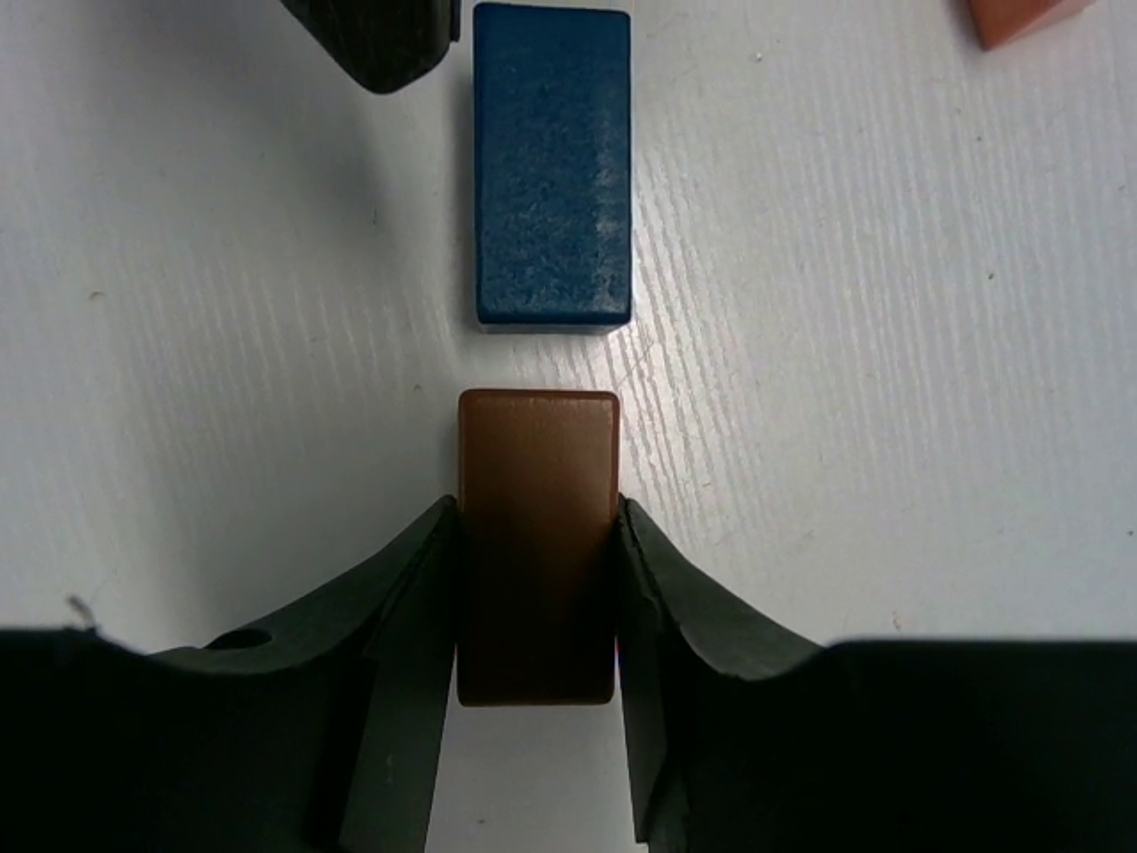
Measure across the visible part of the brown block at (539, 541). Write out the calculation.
Physical span ≈ 5.9 cm
Endpoints: (539, 390), (539, 704)
Span in the image = 704 - 390 = 314 px
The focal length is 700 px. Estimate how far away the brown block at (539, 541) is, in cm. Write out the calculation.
Depth = focal length · physical span / span in the image = 700 · 5.9 / 314 = 13.2 cm
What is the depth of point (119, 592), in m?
0.155
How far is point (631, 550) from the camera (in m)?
0.115
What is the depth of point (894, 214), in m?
0.168
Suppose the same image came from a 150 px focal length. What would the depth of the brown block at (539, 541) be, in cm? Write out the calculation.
Depth = focal length · physical span / span in the image = 150 · 5.9 / 314 = 2.8 cm
